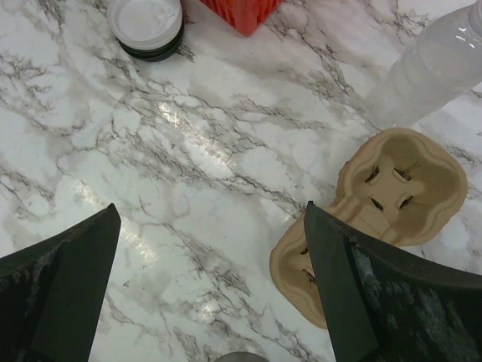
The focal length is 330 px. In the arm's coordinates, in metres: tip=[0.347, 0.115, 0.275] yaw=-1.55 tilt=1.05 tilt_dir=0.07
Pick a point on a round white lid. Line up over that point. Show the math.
Round white lid: at (144, 14)
Where the gripper would land: (239, 224)
Gap right in the picture ≈ -0.114 m
Gap up in the picture ≈ 0.265 m
Picture right, in the arm's axes = (cos(yaw), sin(yaw)) = (cos(-1.55), sin(-1.55)) = (0.021, -1.000)
Picture up, in the arm's axes = (-sin(yaw), cos(yaw)) = (1.000, 0.021)
Move = gap right × picture right + gap up × picture up = -0.114 × (0.021, -1.000) + 0.265 × (1.000, 0.021) = (0.263, 0.120) m
New position = tip + move = (0.347, 0.115) + (0.263, 0.120) = (0.610, 0.235) m
Length of the move = √(0.263² + 0.120²) = 0.289 m
Lined up to begin with (within 0.02 m)? 0.289 ≥ 0.02, so no
